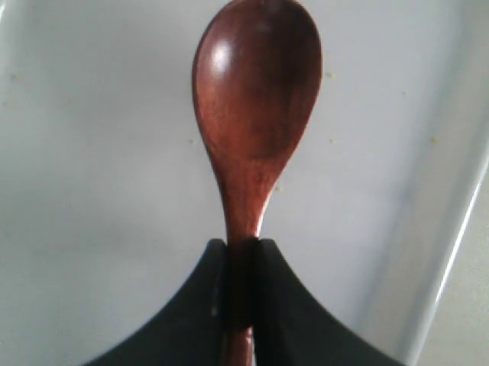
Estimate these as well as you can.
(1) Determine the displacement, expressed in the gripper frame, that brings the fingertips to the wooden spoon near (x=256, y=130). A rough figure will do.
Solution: right by 0 inches, up by 2 inches, back by 0 inches
